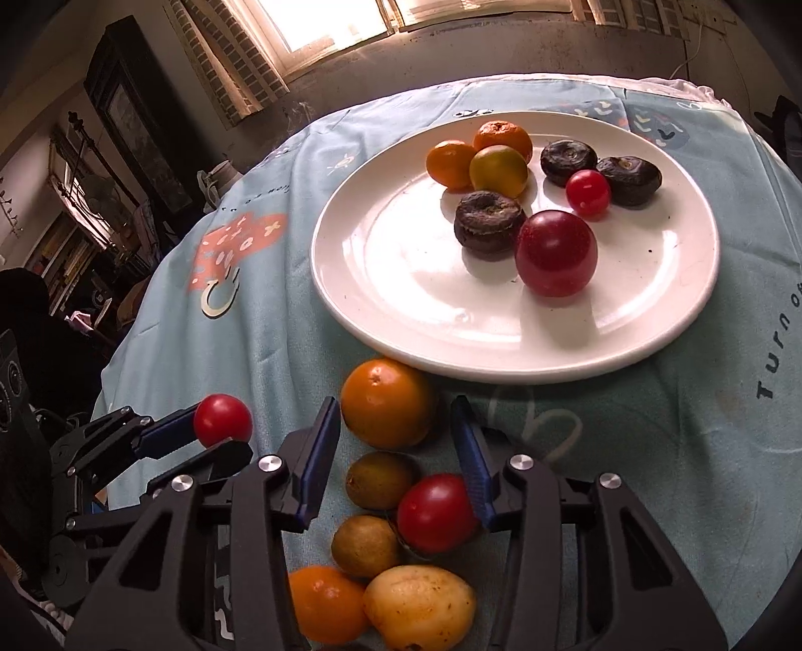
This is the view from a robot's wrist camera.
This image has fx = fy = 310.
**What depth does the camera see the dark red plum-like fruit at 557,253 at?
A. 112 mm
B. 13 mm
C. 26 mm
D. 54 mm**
A

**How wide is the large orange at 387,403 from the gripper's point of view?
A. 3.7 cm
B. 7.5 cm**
A

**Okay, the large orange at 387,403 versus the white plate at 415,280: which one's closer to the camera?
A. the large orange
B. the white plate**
A

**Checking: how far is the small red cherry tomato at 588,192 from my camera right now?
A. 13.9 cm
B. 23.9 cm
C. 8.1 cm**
A

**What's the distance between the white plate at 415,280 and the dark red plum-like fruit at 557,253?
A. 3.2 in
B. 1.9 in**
A

